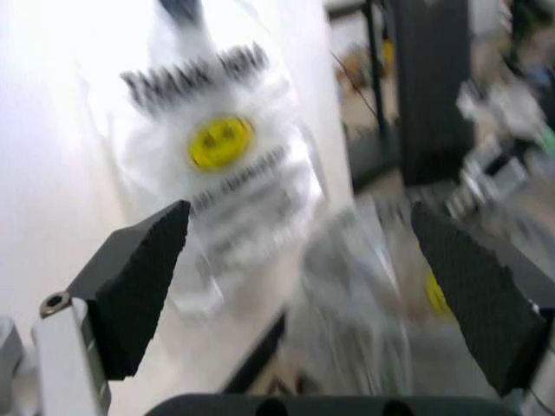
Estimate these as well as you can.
Is the point at 171,49 or is the point at 13,235 the farther one from the camera? Answer: Farther: the point at 171,49
Is the point at 26,140 or is the point at 436,126 the farther one from the camera? Answer: Farther: the point at 436,126
Is the point at 504,385 or is the point at 287,215 the farther one from the camera? Answer: Farther: the point at 287,215
Find the real distance, not the image one, between the point at 504,385 and the point at 293,210. Answer: About 44.8 cm, straight-line.
